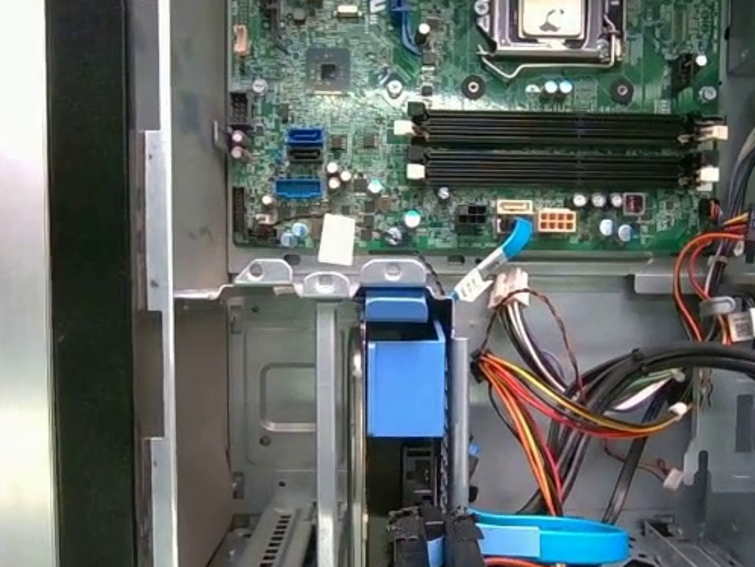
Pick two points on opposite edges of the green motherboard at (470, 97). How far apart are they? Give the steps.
Physical size: about 24.8 cm
Edge pixels: (229, 97), (717, 97)
Size in pixels = 717 - 229 = 488 px
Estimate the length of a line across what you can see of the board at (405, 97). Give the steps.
Physical size: about 24.4 cm
Edge pixels: (237, 97), (717, 97)
Size in pixels = 717 - 237 = 480 px
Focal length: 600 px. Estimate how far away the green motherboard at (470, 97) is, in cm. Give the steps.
Distance = focal length * physical size / size in pixels = 600 * 24.8 / 488 = 30.5 cm
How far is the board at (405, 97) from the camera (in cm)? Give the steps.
Distance = focal length * physical size / size in pixels = 600 * 24.4 / 480 = 30.5 cm
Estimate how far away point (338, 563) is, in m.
0.172
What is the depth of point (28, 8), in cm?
31.4
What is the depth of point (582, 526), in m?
0.175
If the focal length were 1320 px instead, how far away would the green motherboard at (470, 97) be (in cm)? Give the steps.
Distance = focal length * physical size / size in pixels = 1320 * 24.8 / 488 = 67.1 cm
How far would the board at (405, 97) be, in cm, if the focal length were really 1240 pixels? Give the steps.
Distance = focal length * physical size / size in pixels = 1240 * 24.4 / 480 = 63.0 cm
